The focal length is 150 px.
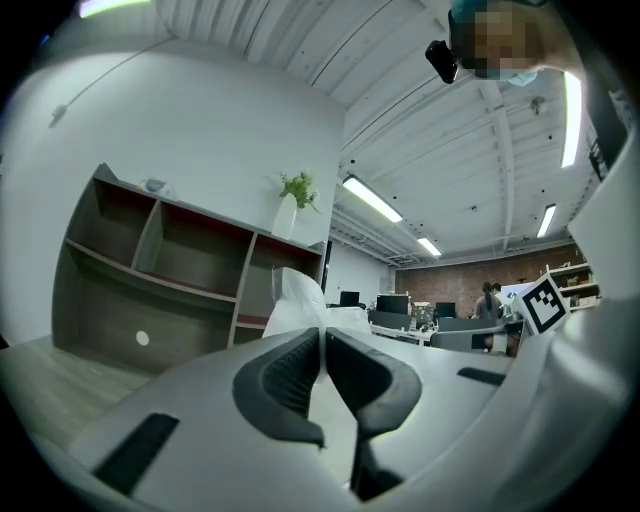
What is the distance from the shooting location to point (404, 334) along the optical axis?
1.84 metres

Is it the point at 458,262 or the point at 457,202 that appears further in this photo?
the point at 458,262

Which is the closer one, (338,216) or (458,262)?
(338,216)

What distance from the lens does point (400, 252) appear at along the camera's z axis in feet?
13.52

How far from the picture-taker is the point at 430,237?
322.0cm

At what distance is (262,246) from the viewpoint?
0.55m

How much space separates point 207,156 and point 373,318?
277.0 centimetres

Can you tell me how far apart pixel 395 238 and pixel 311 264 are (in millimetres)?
3598

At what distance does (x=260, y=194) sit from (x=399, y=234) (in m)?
3.53

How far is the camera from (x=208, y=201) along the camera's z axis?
0.46 meters

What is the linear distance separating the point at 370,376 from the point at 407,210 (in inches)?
120.40

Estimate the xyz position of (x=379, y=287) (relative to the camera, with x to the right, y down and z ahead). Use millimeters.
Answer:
(1856, 979, 4524)

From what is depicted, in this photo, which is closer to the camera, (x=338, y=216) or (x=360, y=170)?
(x=360, y=170)

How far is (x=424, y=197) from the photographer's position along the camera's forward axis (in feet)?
6.88

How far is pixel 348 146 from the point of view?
1580mm

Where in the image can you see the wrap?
(300, 299)

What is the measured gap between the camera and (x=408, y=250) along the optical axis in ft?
13.49

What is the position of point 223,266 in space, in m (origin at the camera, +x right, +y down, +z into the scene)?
(-0.334, 0.035, 0.468)
